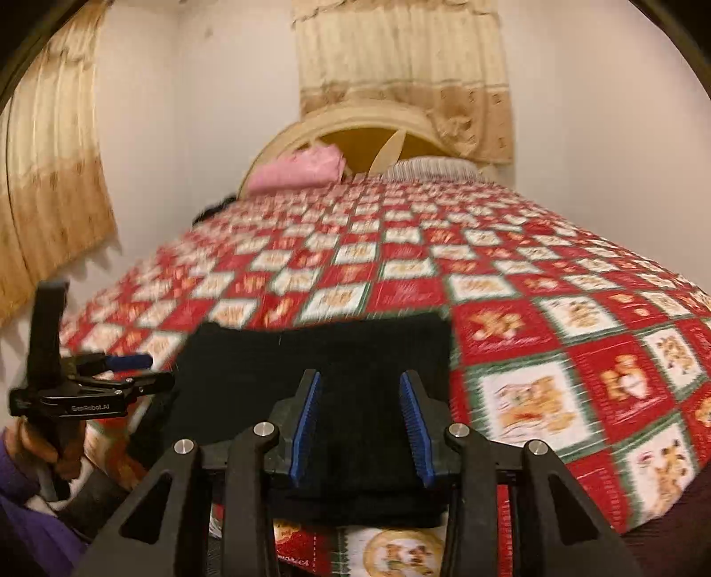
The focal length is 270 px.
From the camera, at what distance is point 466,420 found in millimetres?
169

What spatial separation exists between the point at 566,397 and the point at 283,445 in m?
0.196

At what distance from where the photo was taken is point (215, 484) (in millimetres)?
61

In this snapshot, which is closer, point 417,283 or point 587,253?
point 417,283

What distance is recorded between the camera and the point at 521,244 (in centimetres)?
52.8

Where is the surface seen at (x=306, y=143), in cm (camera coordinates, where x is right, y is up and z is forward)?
(-36.8, 112.8, 164.1)

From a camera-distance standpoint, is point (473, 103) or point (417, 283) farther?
point (473, 103)

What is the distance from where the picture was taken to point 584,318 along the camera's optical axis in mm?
211

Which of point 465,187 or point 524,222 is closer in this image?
point 524,222

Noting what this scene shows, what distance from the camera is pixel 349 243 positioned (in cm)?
58.6

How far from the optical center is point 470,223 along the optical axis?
661mm

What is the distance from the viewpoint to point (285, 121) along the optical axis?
5.247 feet

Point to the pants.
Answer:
(320, 355)

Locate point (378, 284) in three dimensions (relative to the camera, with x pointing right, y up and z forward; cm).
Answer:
(2.7, 2.9, 38.2)

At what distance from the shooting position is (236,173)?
1805 millimetres

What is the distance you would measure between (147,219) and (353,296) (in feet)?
6.415

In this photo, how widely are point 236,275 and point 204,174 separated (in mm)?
1954

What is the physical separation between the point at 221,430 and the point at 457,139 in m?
1.935
